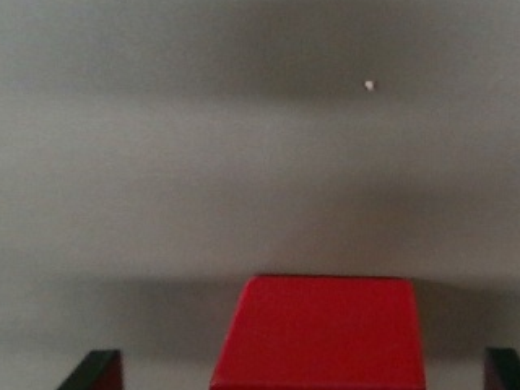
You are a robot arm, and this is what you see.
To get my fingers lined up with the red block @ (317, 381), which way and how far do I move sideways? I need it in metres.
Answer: Right: 0.005 m.
